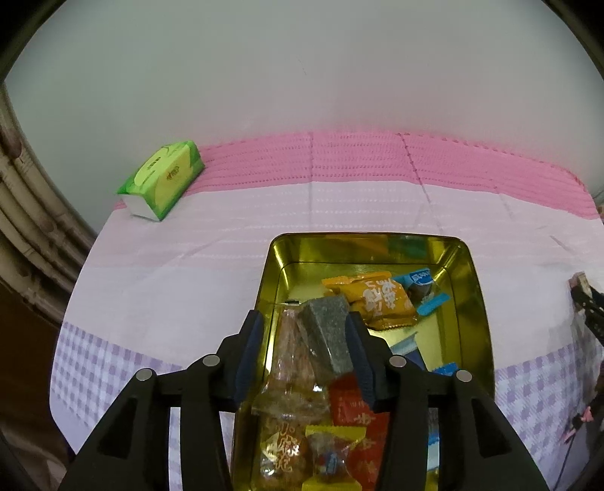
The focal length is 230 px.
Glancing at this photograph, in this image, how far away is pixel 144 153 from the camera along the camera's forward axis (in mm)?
414

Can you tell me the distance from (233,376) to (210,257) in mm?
201

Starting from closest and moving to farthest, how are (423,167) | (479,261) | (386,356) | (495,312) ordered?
(386,356), (495,312), (479,261), (423,167)

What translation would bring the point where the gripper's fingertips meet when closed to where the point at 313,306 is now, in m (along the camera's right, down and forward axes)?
(0.009, 0.003, 0.026)

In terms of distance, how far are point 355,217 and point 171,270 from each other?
8.91 inches

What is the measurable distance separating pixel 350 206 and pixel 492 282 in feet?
0.609

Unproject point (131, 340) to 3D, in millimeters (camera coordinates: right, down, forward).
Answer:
(-194, 101, 200)

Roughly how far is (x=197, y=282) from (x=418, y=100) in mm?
430

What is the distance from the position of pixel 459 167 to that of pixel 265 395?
15.06 inches

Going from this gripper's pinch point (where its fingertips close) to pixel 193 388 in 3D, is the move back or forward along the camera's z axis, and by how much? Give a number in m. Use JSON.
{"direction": "back", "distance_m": 0.070}

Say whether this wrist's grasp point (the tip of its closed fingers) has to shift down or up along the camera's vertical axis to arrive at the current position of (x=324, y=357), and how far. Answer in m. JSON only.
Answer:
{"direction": "down", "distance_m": 0.035}

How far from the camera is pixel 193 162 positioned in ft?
1.113

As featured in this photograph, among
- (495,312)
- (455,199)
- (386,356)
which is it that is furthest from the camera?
(455,199)

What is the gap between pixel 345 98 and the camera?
0.318 m

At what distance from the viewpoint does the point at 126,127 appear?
0.350 meters

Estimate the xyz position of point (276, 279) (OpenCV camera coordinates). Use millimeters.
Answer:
(-21, 24, 201)

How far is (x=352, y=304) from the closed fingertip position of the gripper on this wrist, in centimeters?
5.2

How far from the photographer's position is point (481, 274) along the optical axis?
0.187 m

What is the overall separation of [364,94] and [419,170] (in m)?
0.156

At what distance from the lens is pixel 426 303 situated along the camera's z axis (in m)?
0.167

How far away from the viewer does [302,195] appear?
28.8 cm

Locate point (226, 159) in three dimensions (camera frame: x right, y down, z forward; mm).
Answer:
(-132, -161, 372)

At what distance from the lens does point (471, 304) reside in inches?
5.87

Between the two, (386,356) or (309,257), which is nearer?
(386,356)

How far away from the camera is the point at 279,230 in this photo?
0.259 m

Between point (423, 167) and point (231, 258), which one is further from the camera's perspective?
point (423, 167)

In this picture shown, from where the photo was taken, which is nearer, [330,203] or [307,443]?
[307,443]
